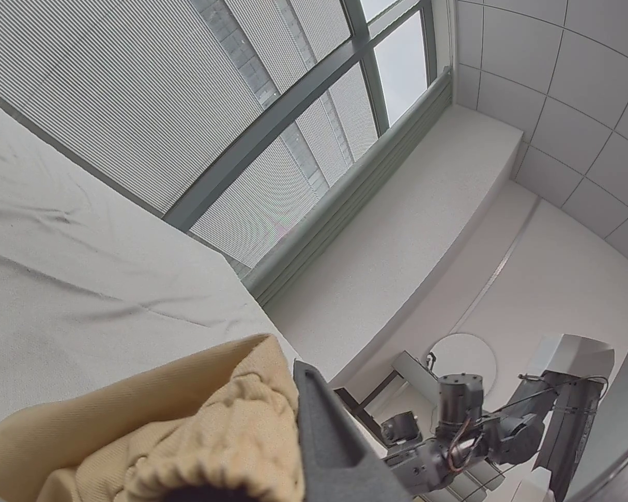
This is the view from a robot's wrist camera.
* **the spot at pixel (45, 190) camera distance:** 1.5 ft
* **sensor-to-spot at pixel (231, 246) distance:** 5.4 ft
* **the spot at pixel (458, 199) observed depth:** 6.6 ft
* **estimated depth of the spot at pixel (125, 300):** 1.6 ft
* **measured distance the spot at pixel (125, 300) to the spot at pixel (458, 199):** 7.4 ft
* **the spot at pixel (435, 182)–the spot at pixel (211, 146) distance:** 5.8 ft
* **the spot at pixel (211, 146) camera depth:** 4.1 ft
